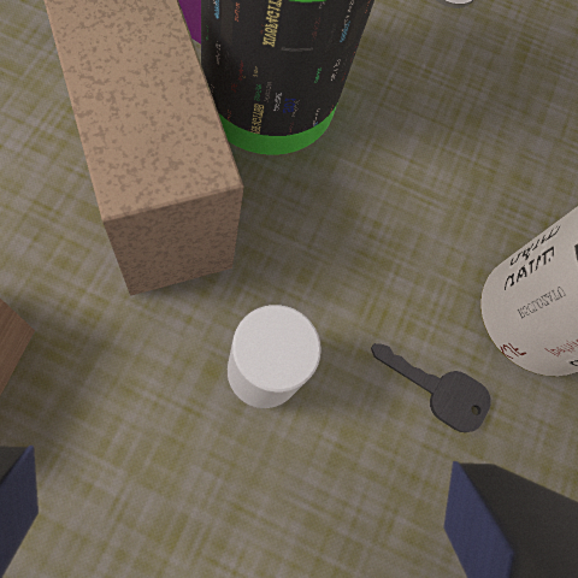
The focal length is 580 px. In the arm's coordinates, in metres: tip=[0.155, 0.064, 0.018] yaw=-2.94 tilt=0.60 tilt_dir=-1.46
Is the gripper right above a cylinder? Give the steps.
Cylinder: pixel (272, 355)
Spot straight below the gripper: (220, 486)
Offset right in the image ≈ 0.014 m
Offset up in the image ≈ 0.041 m
Image right, in the arm's axes = (cos(yaw), sin(yaw)) = (cos(-2.94), sin(-2.94)) = (-0.980, -0.200)
Image up, in the arm's axes = (-sin(yaw), cos(yaw)) = (0.200, -0.980)
Move = offset right × image right + offset up × image up = 0.014 × (-0.980, -0.200) + 0.041 × (0.200, -0.980) = (-0.006, -0.043) m
Target = tip + move = (0.155, 0.064) + (-0.006, -0.043) = (0.149, 0.021) m
Length of the move = √((-0.006)² + (-0.043)²) = 0.043 m
Lined up (within 0.02 m)? 0.043 ≥ 0.02, so no
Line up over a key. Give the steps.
Key: pixel (443, 391)
Spot straight below the gripper: (220, 486)
Offset right in the image ≈ 0.086 m
Offset up in the image ≈ 0.038 m
Image right, in the arm's axes = (cos(yaw), sin(yaw)) = (cos(-2.94), sin(-2.94)) = (-0.980, -0.200)
Image up, in the arm's axes = (-sin(yaw), cos(yaw)) = (0.200, -0.980)
Move = offset right × image right + offset up × image up = 0.086 × (-0.980, -0.200) + 0.038 × (0.200, -0.980) = (-0.077, -0.054) m
Target = tip + move = (0.155, 0.064) + (-0.077, -0.054) = (0.078, 0.010) m
Length of the move = √((-0.077)² + (-0.054)²) = 0.094 m
Lined up already (within 0.02 m)? 0.094 ≥ 0.02, so no
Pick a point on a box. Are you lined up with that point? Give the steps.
Box: pixel (149, 139)
Spot straight below the gripper: (220, 486)
Offset right in the image ≈ -0.030 m
Offset up in the image ≈ 0.101 m
Image right, in the arm's axes = (cos(yaw), sin(yaw)) = (cos(-2.94), sin(-2.94)) = (-0.980, -0.200)
Image up, in the arm's axes = (-sin(yaw), cos(yaw)) = (0.200, -0.980)
Move = offset right × image right + offset up × image up = -0.030 × (-0.980, -0.200) + 0.101 × (0.200, -0.980) = (0.050, -0.093) m
Target = tip + move = (0.155, 0.064) + (0.050, -0.093) = (0.205, -0.029) m
Length of the move = √(0.050² + (-0.093)²) = 0.106 m
Lined up (within 0.02 m)? 0.106 ≥ 0.02, so no
